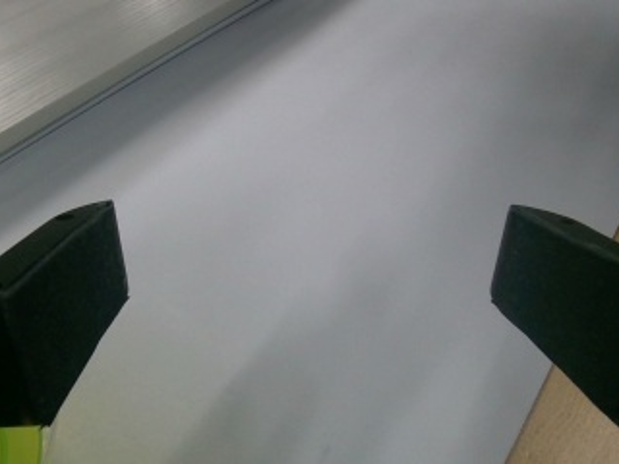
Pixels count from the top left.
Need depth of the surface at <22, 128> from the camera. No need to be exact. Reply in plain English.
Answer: From where the picture was taken, the surface at <22, 128> is about 8 inches away.
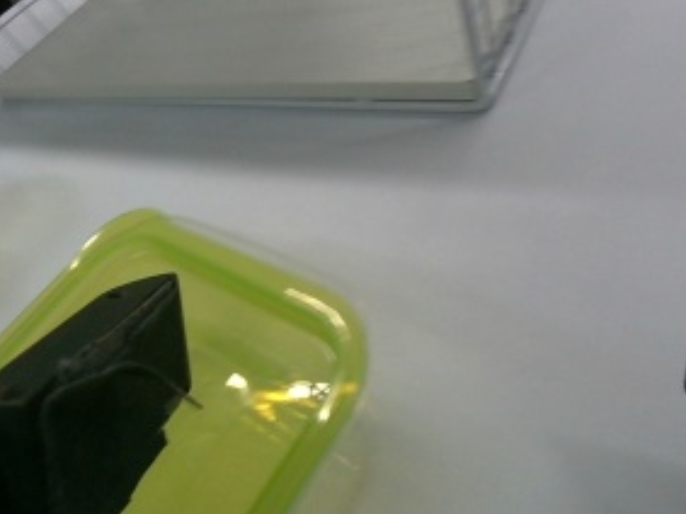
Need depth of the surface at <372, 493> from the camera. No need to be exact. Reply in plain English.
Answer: From where the picture was taken, the surface at <372, 493> is about 6 inches away.
